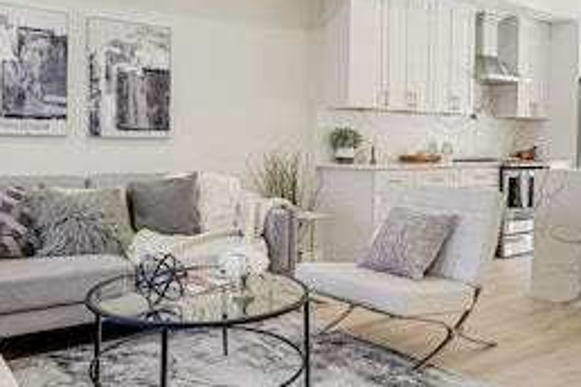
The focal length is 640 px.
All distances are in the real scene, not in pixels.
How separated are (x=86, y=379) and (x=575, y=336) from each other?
9.18 ft

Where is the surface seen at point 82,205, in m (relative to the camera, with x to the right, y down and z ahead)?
(-1.24, 0.07, 3.81)

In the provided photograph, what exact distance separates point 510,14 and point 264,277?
4.90 meters

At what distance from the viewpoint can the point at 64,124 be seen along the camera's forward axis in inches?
170

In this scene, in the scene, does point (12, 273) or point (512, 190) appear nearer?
point (12, 273)

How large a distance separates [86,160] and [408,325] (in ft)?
8.03

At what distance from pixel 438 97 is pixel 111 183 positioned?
11.0 feet

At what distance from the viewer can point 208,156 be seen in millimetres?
5123

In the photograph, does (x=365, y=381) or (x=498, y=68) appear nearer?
(x=365, y=381)

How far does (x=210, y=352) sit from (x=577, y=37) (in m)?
5.74

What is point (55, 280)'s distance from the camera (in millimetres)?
3344

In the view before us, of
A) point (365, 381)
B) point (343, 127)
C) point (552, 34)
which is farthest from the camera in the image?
point (552, 34)

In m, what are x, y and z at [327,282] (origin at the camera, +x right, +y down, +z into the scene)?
(0.20, 0.48, 3.52)

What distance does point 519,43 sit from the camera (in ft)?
22.8

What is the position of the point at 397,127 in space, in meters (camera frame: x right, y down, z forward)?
(1.05, -0.67, 6.32)

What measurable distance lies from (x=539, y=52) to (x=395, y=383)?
5399 millimetres

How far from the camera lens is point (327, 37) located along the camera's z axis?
559 centimetres

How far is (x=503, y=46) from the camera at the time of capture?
7037 millimetres

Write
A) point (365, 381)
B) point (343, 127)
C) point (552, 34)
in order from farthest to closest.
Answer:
point (552, 34)
point (343, 127)
point (365, 381)

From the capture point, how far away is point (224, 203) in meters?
4.36

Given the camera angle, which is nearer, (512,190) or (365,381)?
(365,381)

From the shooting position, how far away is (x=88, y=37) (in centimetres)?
438

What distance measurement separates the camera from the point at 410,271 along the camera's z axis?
3.45 meters
